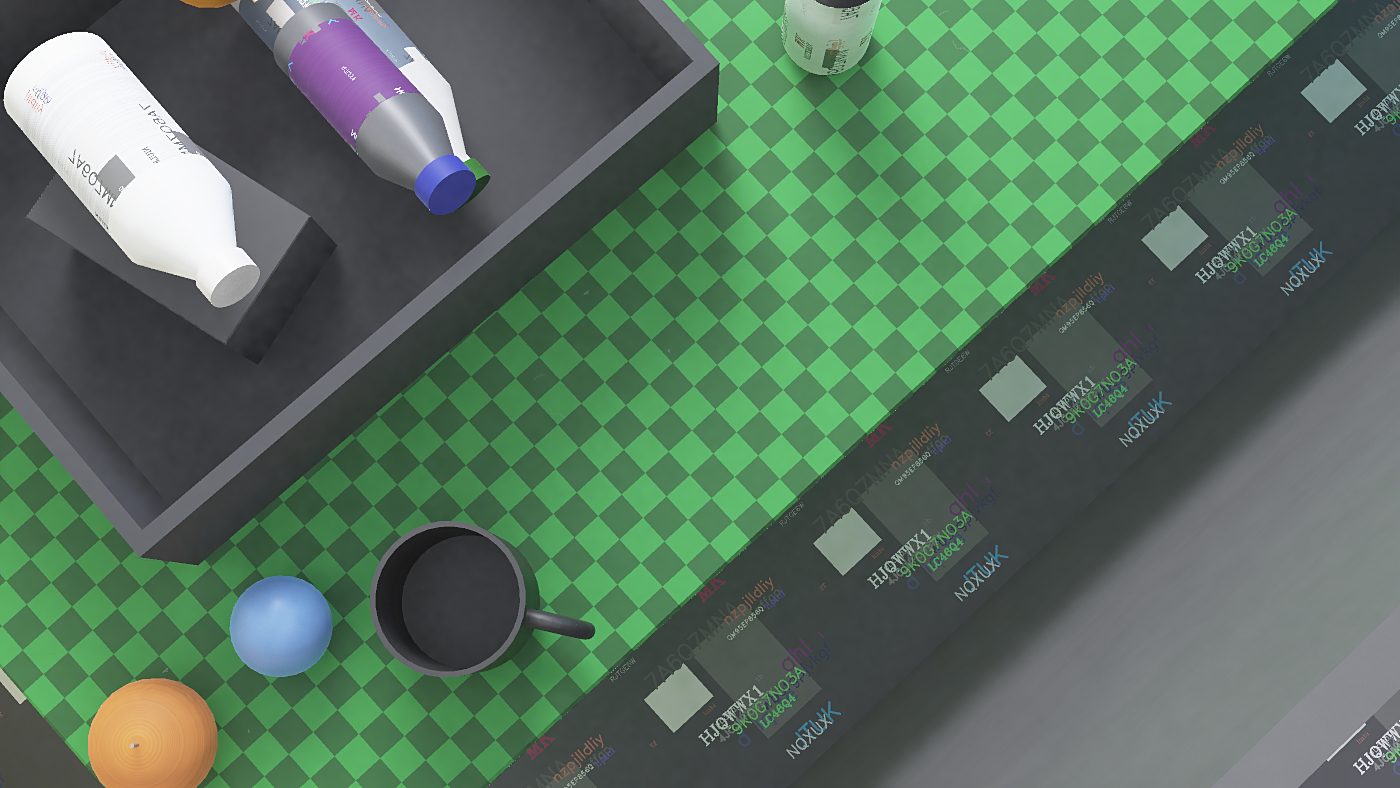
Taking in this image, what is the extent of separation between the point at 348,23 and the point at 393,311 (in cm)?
17.6

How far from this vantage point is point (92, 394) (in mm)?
1133

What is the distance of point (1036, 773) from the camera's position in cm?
91.1

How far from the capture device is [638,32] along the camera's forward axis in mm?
1105

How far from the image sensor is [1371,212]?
5.883 ft

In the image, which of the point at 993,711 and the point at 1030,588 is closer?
the point at 993,711

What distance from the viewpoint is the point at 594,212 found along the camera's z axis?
1118mm

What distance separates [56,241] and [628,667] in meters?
0.752

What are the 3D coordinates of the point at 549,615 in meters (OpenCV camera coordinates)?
(-0.080, 0.118, 1.038)

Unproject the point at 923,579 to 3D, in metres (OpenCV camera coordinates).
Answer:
(0.201, 0.167, 1.750)

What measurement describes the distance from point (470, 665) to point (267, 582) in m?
0.125

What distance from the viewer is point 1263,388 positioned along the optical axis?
1.476 meters

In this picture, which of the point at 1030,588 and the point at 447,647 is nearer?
the point at 447,647

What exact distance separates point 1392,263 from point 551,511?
749mm

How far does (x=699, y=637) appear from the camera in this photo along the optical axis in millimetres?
1743

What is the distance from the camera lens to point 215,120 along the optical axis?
1.153 meters

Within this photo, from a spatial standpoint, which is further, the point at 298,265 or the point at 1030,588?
the point at 1030,588
